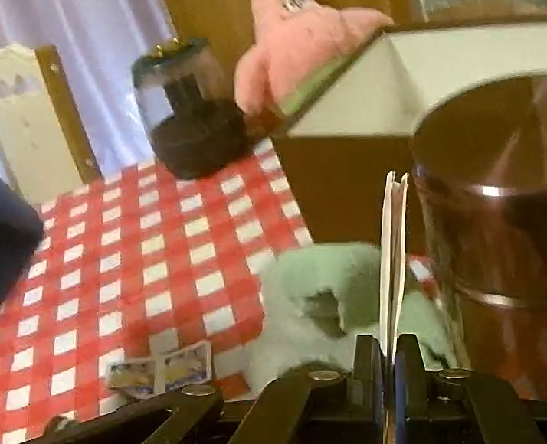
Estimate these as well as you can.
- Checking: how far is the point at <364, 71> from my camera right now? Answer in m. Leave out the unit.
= 0.593
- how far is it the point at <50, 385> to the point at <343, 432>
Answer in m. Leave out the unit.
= 0.492
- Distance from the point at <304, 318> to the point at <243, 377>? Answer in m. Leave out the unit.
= 0.067
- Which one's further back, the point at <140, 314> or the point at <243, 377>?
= point at <140, 314>
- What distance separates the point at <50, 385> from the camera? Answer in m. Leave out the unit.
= 0.508
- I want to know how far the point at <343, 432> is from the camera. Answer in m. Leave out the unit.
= 0.089
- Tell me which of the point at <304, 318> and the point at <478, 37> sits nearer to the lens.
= point at <304, 318>
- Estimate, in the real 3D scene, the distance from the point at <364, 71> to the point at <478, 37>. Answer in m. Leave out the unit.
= 0.129
